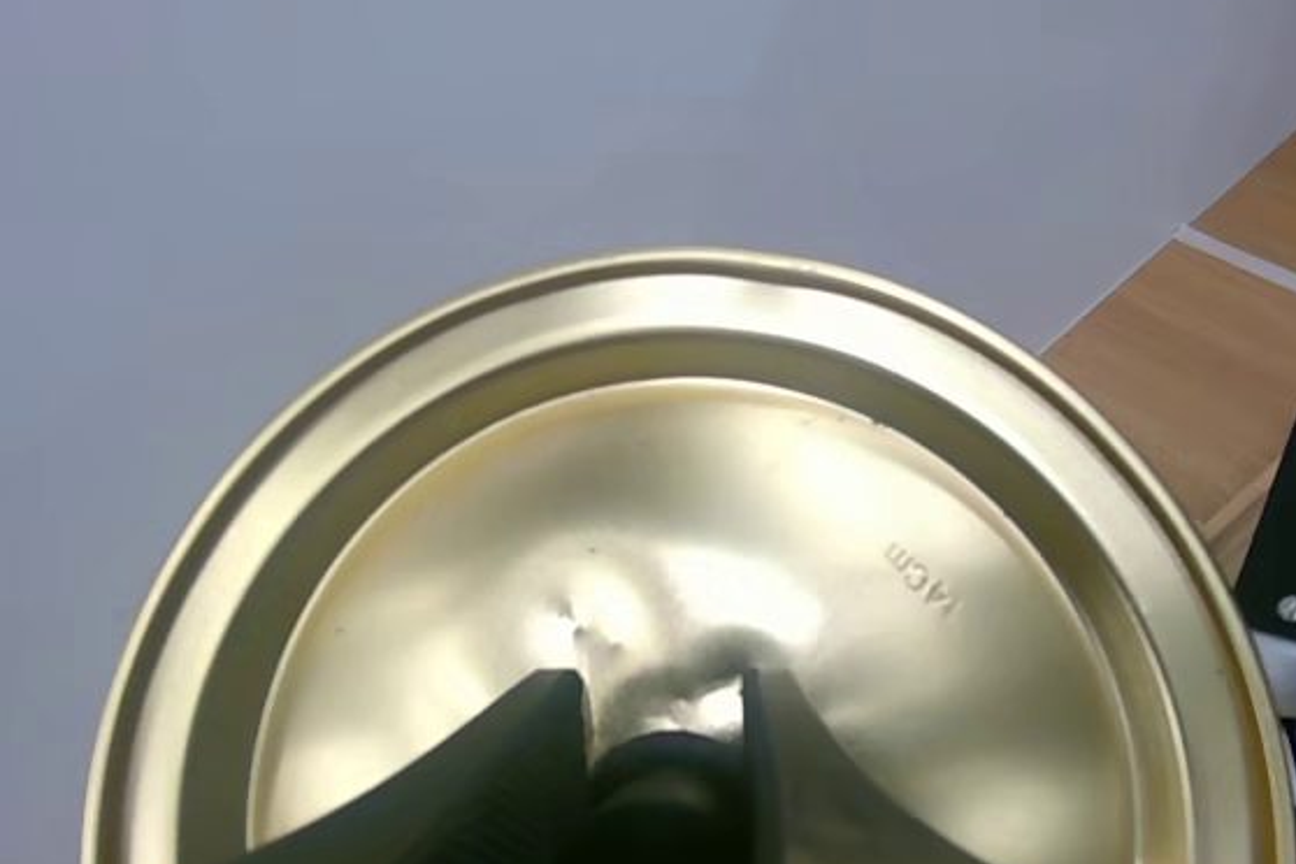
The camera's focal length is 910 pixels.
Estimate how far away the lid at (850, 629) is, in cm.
13.5
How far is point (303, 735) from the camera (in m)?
0.143
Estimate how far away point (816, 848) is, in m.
0.072
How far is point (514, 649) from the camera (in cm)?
14.2
